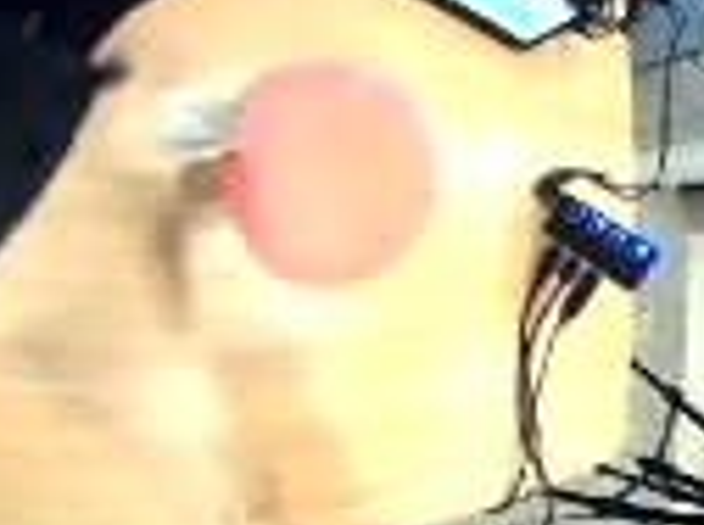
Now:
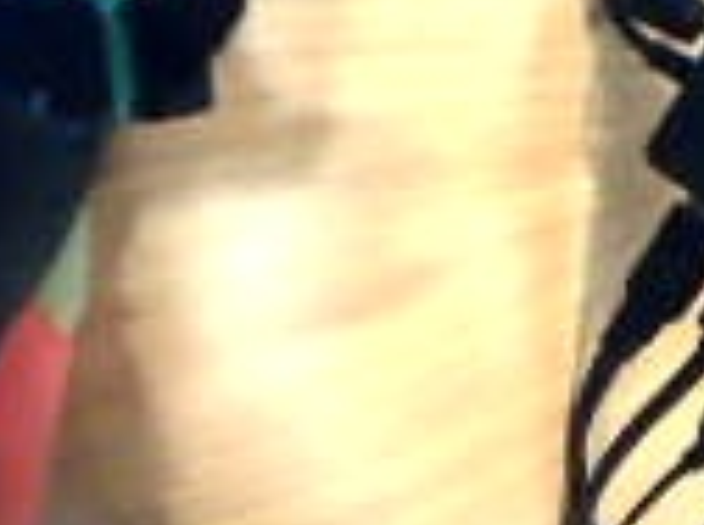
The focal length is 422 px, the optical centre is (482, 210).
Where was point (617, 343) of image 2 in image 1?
[536, 282]
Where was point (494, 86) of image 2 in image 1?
[506, 206]
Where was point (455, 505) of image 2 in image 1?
[482, 334]
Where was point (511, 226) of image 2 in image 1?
[507, 243]
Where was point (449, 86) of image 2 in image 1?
[496, 205]
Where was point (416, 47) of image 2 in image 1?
[489, 195]
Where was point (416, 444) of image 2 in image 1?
[475, 301]
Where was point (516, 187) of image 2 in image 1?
[509, 233]
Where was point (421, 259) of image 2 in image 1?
[485, 246]
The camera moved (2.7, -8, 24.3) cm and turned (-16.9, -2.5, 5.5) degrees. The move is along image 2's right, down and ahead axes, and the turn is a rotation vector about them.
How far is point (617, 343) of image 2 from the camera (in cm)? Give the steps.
In image 1: (536, 282)
Lens distortion: too large to triangulate
Depth: about 9.8 cm
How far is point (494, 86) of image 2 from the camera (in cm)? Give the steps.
In image 1: (506, 206)
Lens distortion: small
With the camera's turn undone = (506, 206) rotated by (16.9, 2.5, -5.5) degrees = (520, 74)
Parallax in x = 520 - 494 = 26 px
Pixels from centre = 520 - 482 = 38 px
Depth = (focal length * move right - pixels from centre * move ahead) / parallax = (422 * 2.7 - 38 * 24.3) / 26 = (1139.4 - 923.4) / 26 = 216 / 26 = 8.3 cm
